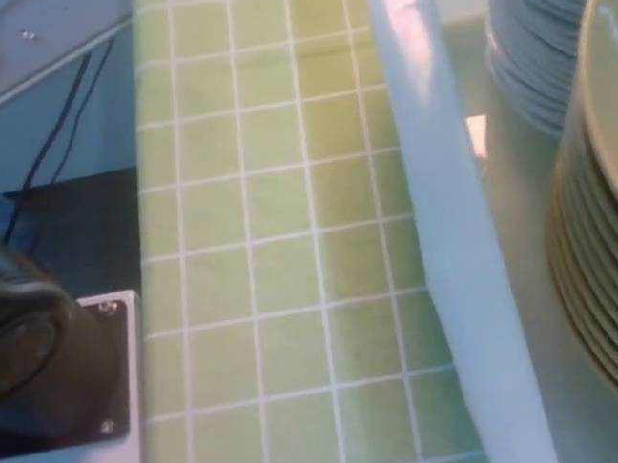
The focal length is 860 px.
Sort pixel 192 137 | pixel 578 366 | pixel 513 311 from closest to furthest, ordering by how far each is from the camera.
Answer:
pixel 513 311 → pixel 578 366 → pixel 192 137

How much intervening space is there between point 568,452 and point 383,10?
0.235m

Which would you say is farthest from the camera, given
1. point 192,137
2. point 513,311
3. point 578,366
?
point 192,137

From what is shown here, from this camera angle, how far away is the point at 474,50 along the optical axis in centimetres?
54.6

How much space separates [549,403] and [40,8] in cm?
60.6

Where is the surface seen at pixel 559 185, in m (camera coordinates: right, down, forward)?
(0.101, -0.019, 0.341)

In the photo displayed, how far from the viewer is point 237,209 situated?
20.75 inches

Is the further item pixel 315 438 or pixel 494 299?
pixel 315 438

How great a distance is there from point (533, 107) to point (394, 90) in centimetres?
12.7

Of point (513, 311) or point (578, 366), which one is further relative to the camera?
point (578, 366)

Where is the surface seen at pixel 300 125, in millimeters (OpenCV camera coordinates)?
(-5, -67, 547)

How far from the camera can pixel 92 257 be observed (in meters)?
1.206

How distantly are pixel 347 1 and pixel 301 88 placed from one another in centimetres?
7.6

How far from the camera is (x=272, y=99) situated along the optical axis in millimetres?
560

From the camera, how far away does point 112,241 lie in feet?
3.973

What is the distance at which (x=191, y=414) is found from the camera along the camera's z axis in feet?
1.555

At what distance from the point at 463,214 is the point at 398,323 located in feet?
0.489

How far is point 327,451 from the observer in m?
0.451

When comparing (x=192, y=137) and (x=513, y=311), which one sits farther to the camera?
(x=192, y=137)

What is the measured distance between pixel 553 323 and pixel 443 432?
0.272ft

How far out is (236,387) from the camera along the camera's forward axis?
47.6cm

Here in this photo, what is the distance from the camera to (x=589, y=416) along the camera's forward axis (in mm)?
429

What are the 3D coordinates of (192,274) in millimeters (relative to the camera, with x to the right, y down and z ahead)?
(-67, 25, 513)
